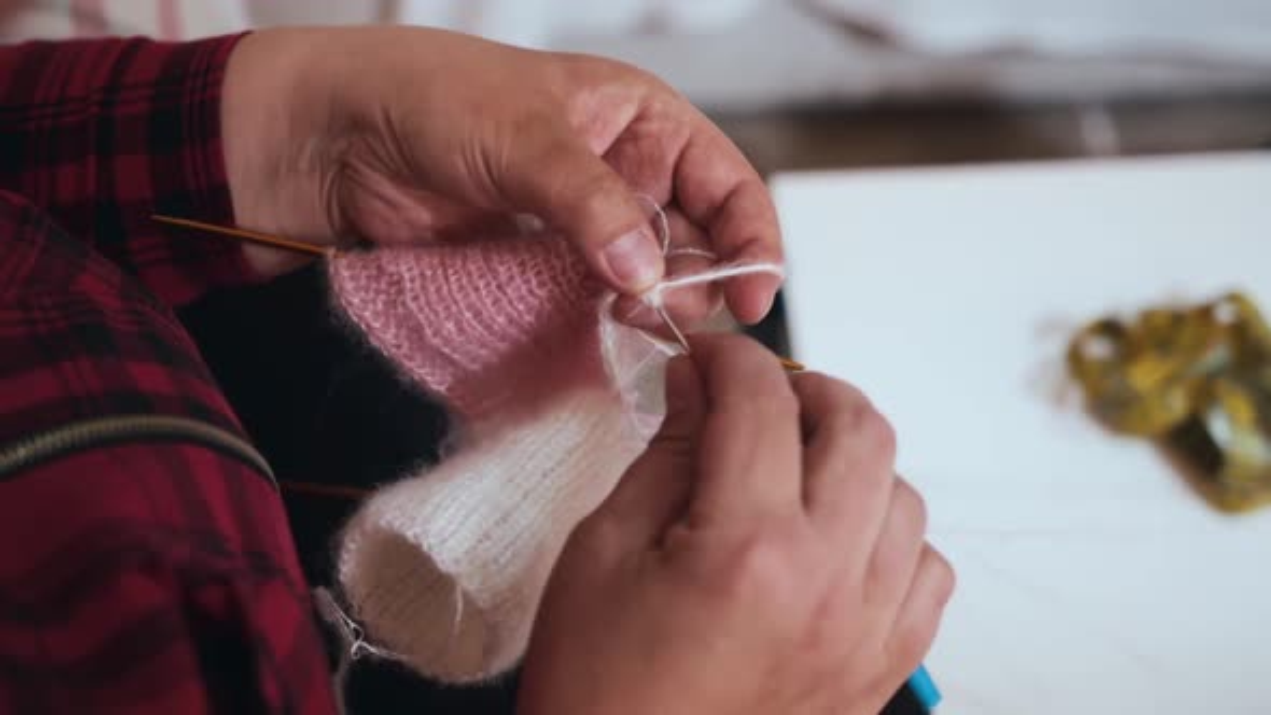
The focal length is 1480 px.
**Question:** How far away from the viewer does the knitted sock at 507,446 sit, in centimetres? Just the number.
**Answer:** 40.1

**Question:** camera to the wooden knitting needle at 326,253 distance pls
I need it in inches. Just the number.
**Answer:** 16.6

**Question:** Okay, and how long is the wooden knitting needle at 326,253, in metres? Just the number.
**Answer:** 0.189

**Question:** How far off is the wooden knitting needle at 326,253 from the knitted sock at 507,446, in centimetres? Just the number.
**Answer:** 7.9

